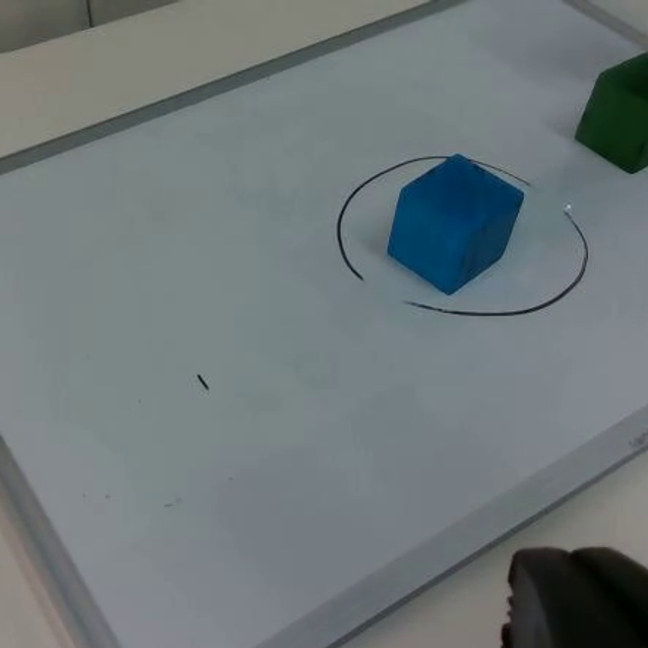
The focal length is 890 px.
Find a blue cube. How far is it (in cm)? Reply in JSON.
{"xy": [455, 221], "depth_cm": 48.8}
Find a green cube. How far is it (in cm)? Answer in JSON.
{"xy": [631, 111], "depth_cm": 56.9}
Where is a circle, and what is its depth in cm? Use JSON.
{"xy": [357, 265], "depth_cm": 53.8}
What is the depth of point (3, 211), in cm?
57.3
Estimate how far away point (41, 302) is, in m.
0.522
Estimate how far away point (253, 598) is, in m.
0.403
